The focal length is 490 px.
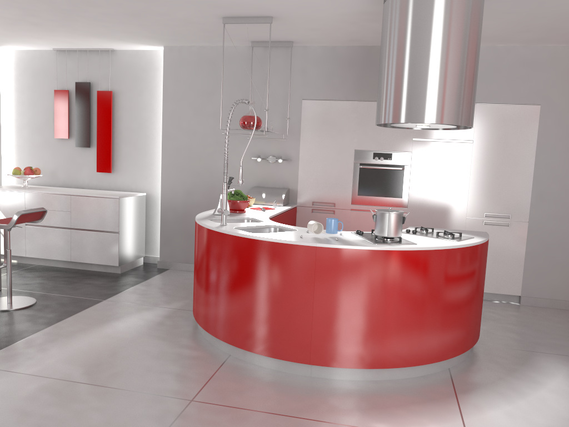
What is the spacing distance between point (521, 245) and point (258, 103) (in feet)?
10.4

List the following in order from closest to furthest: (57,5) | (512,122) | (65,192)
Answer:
1. (57,5)
2. (512,122)
3. (65,192)

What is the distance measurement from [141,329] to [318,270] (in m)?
1.66

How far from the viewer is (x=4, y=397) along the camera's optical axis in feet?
9.00

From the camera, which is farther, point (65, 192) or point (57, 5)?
point (65, 192)

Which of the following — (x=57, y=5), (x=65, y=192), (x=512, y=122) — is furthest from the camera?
(x=65, y=192)

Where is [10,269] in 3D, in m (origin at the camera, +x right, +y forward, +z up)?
(-2.39, 4.31, -0.49)

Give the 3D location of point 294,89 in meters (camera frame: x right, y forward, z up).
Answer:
(0.11, 5.38, 1.35)

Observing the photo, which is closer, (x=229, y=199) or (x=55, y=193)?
(x=229, y=199)

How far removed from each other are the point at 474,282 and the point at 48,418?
109 inches

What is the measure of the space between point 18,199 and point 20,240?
0.48 meters

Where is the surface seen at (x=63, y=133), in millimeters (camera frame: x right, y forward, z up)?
(-2785, 6214, 1005)

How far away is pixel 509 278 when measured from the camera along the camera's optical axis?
510 centimetres

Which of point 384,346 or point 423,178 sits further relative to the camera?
point 423,178

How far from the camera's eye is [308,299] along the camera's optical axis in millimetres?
3100

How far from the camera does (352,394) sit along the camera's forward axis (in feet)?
9.75

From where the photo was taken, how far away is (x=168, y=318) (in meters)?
4.17

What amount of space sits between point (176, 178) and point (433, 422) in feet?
13.2

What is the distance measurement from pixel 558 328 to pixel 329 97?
3.14 metres

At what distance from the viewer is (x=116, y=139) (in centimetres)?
613

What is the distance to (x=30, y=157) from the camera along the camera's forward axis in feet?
21.1

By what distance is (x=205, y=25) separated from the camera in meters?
4.66

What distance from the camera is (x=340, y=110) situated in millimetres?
5297
